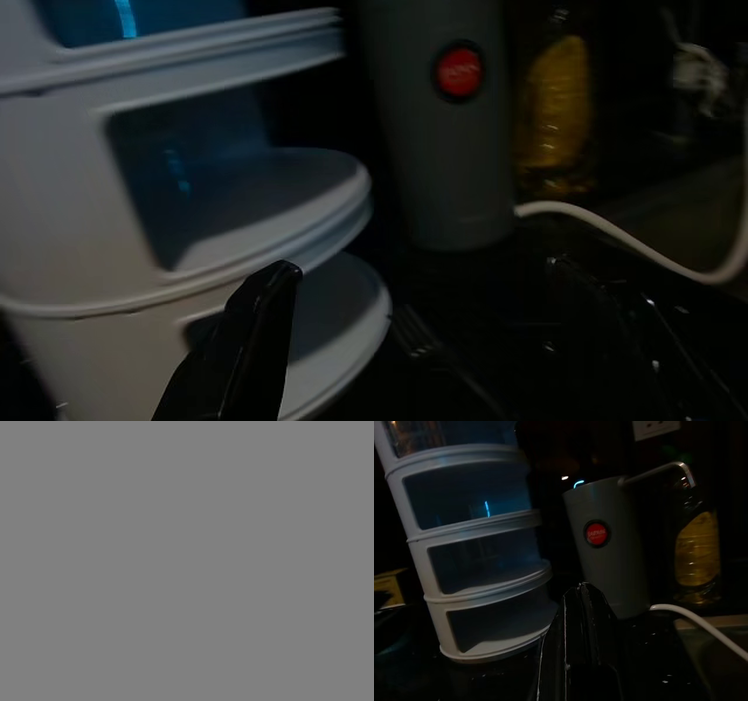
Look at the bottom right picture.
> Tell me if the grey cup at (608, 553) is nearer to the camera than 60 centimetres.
yes
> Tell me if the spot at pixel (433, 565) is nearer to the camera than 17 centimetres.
no
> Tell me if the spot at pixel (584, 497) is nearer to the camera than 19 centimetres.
no
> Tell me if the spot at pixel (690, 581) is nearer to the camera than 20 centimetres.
no
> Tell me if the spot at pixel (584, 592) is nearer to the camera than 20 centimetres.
yes
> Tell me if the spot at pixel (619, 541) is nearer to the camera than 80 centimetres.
yes
